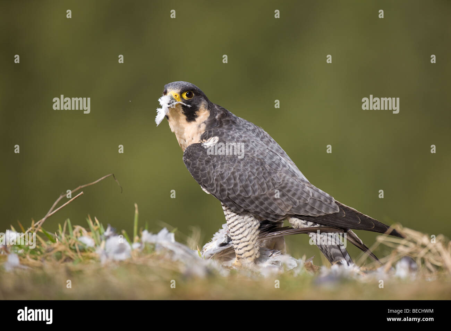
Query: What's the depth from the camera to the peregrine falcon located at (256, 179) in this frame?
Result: 94.3 centimeters
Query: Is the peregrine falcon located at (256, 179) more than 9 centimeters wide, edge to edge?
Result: Yes
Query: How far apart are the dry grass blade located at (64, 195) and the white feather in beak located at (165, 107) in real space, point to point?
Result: 25.0 centimeters
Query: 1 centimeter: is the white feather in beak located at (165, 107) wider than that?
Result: Yes
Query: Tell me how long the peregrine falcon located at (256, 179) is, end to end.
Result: 41.6 centimeters
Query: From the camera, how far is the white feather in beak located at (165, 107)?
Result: 97.3 centimeters
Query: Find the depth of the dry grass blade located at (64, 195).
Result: 79.2 centimeters
